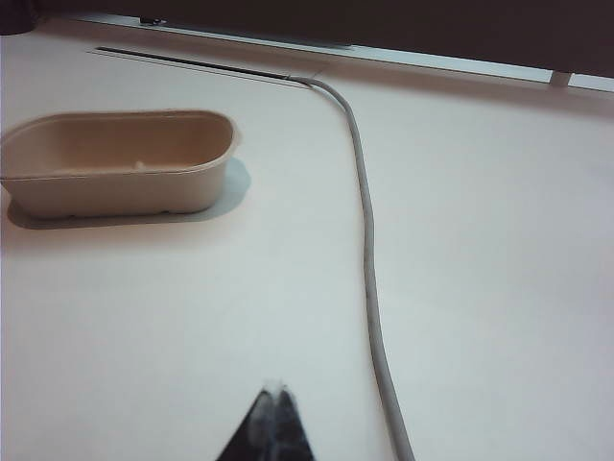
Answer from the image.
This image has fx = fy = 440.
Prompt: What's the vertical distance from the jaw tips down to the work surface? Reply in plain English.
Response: The tips are 0.122 m up.

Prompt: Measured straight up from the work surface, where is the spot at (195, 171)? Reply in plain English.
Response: It's 0.047 m up.

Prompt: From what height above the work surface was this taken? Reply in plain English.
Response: It's 0.211 m up.

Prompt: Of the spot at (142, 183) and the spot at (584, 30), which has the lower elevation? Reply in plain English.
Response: It's the spot at (142, 183).

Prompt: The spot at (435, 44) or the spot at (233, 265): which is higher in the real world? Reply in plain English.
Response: The spot at (435, 44) is higher.

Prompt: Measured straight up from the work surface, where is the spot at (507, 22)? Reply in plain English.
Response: Its height is 0.076 m.

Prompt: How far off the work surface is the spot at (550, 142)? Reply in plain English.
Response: Its height is 0.000 m.

